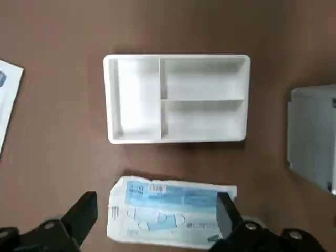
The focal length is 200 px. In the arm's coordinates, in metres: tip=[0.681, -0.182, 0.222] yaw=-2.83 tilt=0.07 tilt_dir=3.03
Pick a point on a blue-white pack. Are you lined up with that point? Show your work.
Blue-white pack: pixel (170, 211)
Going straight down, the gripper lands at: (158, 140)
Gap right in the image ≈ 0.023 m
Gap up in the image ≈ -0.145 m
Image right, in the arm's axes = (cos(yaw), sin(yaw)) = (cos(-2.83), sin(-2.83)) = (-0.952, -0.307)
Image up, in the arm's axes = (-sin(yaw), cos(yaw)) = (0.307, -0.952)
Move = gap right * image right + gap up * image up = 0.023 * (-0.952, -0.307) + (-0.145) * (0.307, -0.952) = (-0.066, 0.131) m
Target = tip + move = (0.681, -0.182) + (-0.066, 0.131) = (0.615, -0.051) m
Distance to move = sqrt((-0.066)^2 + 0.131^2) = 0.147 m
Lined up (within 0.02 m)? 0.147 >= 0.02, so no
